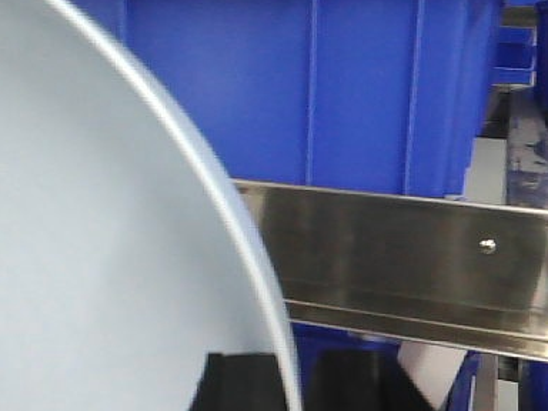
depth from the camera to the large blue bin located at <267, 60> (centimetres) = 44.6
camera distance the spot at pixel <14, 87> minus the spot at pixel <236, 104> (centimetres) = -32.8
